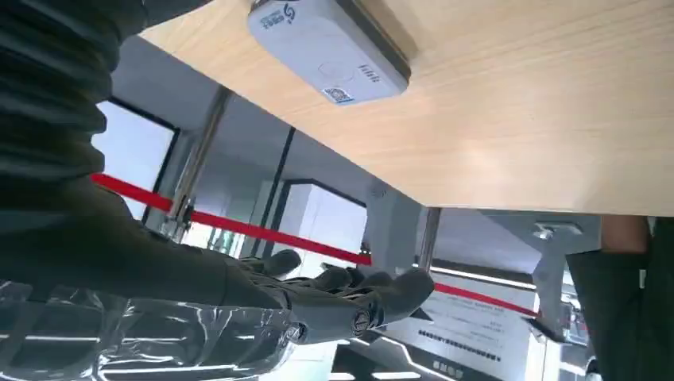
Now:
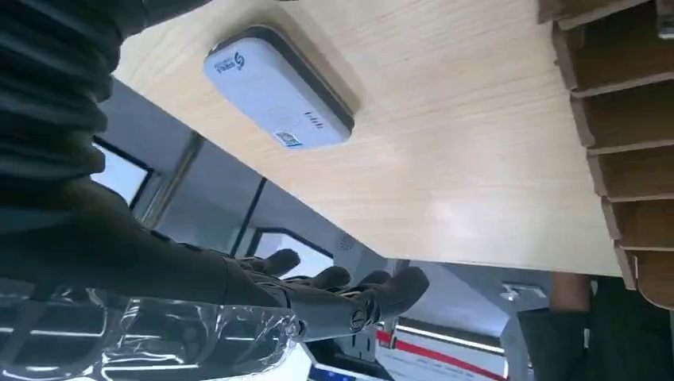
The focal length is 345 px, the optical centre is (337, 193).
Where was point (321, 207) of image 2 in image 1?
[363, 160]
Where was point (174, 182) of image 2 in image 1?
[205, 141]
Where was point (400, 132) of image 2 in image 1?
[460, 79]
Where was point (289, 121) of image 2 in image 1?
[341, 75]
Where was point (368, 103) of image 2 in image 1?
[427, 49]
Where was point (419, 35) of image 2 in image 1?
out of view
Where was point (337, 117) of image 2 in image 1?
[394, 68]
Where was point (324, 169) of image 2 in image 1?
[370, 122]
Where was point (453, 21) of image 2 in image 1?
out of view
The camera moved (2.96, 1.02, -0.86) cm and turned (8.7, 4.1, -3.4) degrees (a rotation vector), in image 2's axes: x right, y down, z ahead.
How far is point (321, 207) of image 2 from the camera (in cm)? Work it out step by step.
Same point in image 1: (363, 160)
Lens distortion: small
Corrected for the turn = (363, 160) rotated by (-8.7, -4.1, 3.4) degrees = (339, 213)
Parallax in x = 339 - 321 = 18 px
Pixels from centre = 339 - 337 = 2 px
Depth = (focal length * move right - pixels from centre * move ahead) / parallax = (345 * 2.96 - 2 * (-0.86)) / 18 = (1021.2 - (-1.72)) / 18 = 1022.92 / 18 = 56.8 cm
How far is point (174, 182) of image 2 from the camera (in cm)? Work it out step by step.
Same point in image 1: (205, 141)
Lens distortion: small
Corrected for the turn = (205, 141) rotated by (-8.7, -4.1, 3.4) degrees = (180, 184)
Parallax in x = 180 - 174 = 6 px, too small to triangulate
Depth by eye ≈ 147.8 cm
